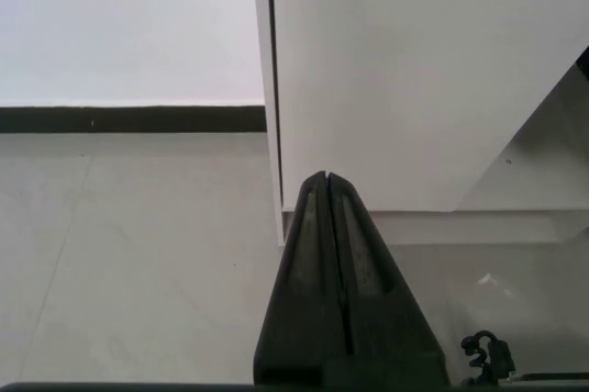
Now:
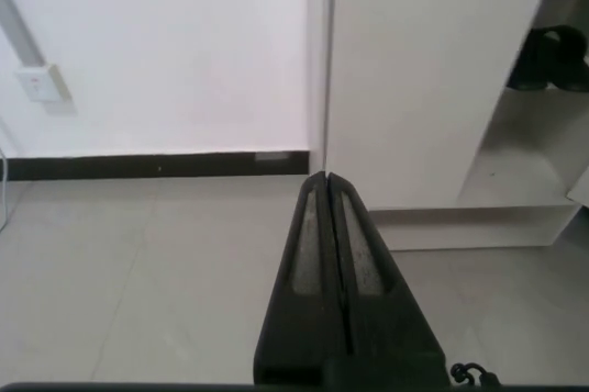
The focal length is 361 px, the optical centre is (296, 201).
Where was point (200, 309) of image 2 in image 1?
[134, 315]
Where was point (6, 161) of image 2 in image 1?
out of view
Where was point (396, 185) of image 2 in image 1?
[377, 187]
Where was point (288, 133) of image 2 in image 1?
[250, 84]
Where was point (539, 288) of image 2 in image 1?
[540, 299]
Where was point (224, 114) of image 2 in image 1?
[161, 58]
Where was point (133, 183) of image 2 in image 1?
[61, 141]
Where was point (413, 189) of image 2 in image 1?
[400, 192]
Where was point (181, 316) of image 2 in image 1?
[111, 325]
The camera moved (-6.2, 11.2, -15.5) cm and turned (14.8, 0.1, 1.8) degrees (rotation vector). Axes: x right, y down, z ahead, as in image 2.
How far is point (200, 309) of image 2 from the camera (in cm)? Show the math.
Match in image 1: (134, 315)
Lens distortion: small
Corrected for the turn = (134, 315) rotated by (-14.8, -0.1, -1.8) degrees = (118, 436)
Shift in y = 436 - 309 = 127 px
Pixels from centre = 436 - 201 = 235 px
Depth = (focal length * move down - pixels from centre * move ahead) / shift = (361 * 11.2 - 235 * (-15.5)) / 127 = (4043.2 - (-3642.5)) / 127 = 7685.7 / 127 = 60.5 cm
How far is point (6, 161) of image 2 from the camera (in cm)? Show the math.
Match in image 1: out of view, so can't triangulate
Depth: about 75.8 cm
